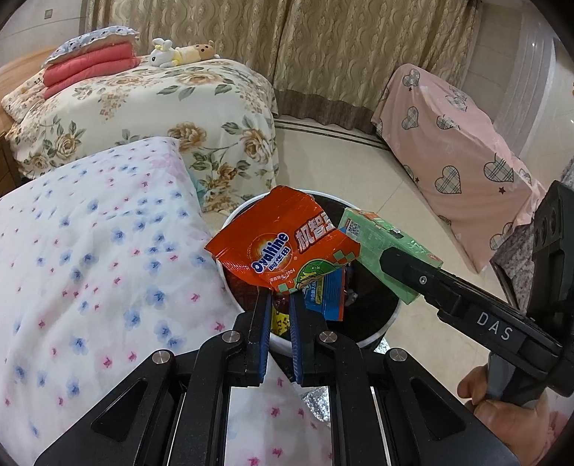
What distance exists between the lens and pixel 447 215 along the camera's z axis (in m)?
1.159

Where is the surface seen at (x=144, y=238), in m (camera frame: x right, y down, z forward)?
(-0.123, 0.005, 0.172)

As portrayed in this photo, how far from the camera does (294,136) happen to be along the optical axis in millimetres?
1523

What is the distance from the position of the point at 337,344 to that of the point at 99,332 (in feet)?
0.520

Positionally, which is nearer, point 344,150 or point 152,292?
point 152,292

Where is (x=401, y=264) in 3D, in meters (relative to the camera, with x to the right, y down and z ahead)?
(0.073, 0.020, 0.132)

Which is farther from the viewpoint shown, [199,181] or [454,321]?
[199,181]

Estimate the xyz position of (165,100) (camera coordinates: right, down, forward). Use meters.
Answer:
(-0.414, -0.465, 0.616)

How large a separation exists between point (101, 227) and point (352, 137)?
194.3 cm

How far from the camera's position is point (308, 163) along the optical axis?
50.47 inches

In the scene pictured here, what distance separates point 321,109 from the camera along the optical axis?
1.758 m

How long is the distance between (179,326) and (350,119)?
6.916ft

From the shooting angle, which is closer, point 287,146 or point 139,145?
point 139,145

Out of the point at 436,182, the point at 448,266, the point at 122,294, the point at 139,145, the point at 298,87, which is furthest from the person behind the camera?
the point at 298,87

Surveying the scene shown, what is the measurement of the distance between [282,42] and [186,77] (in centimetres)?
112.3

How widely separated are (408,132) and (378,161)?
336mm

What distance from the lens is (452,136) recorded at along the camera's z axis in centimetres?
102.3

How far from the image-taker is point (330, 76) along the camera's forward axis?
1541mm

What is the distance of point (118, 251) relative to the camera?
15.7 cm

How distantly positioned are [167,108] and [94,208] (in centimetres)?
63.9

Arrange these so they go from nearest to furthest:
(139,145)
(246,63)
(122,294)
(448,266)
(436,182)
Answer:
(122,294) → (139,145) → (448,266) → (436,182) → (246,63)

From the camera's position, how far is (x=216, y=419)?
1.61 inches

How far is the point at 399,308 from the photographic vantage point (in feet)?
0.635
